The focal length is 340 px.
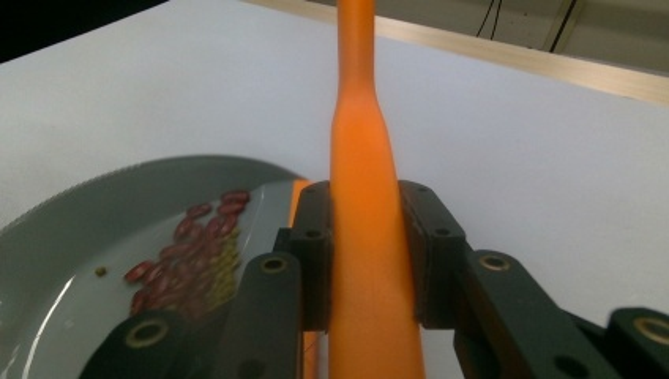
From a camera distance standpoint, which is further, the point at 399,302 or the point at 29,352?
the point at 29,352

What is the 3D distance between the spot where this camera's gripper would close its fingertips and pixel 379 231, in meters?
0.022

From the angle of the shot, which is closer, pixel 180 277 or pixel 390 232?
pixel 390 232

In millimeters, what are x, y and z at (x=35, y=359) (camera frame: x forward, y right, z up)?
(153, -134, -76)

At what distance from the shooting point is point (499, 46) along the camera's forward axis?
0.394 m

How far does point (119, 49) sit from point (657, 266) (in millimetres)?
487

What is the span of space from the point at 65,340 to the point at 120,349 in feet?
0.474

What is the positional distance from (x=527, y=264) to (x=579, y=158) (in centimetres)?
10.4

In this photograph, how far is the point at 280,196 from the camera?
0.702 ft

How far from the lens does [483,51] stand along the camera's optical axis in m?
0.384

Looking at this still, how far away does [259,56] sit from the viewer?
35.1cm

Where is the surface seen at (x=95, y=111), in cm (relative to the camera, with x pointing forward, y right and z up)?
(28.9, -20.3, 6.7)

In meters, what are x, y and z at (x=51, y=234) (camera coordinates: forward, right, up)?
(0.176, -0.146, -0.023)

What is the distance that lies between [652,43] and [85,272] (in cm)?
150.2

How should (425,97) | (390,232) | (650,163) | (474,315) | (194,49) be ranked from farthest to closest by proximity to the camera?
(194,49) → (425,97) → (650,163) → (390,232) → (474,315)

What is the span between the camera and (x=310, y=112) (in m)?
0.276

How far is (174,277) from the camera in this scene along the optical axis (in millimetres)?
176

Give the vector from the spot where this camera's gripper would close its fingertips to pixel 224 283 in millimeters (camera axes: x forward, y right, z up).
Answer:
(61, -64, -39)

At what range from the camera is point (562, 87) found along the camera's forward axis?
291 millimetres

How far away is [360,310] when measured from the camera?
0.078 metres

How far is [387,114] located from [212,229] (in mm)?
159

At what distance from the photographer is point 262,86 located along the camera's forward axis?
30.9 centimetres

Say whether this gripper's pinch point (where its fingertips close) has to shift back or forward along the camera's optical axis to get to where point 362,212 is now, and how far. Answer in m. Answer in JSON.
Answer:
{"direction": "back", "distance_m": 0.018}

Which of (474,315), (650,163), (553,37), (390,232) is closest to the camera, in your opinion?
(474,315)

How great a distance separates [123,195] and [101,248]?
31 mm

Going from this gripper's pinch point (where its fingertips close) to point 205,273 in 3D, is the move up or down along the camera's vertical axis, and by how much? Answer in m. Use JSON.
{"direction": "down", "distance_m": 0.035}

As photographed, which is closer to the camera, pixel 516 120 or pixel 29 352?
pixel 29 352
